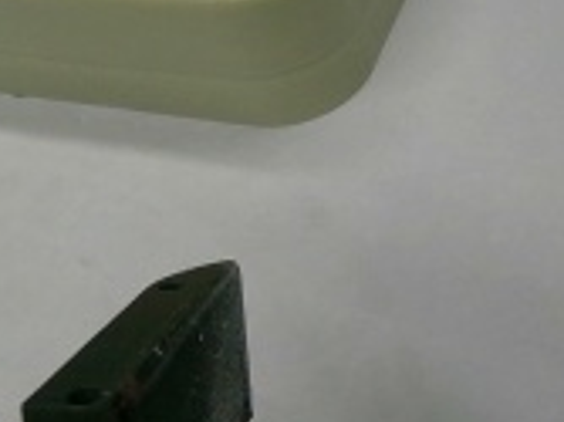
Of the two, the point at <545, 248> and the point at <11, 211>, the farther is the point at <11, 211>.
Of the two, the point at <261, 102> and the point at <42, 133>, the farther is the point at <42, 133>.
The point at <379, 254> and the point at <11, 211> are 3.4 inches apart.
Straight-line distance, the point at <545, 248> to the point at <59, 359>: 3.7 inches.
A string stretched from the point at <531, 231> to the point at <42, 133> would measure 4.7 inches.
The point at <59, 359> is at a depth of 5.9 inches.
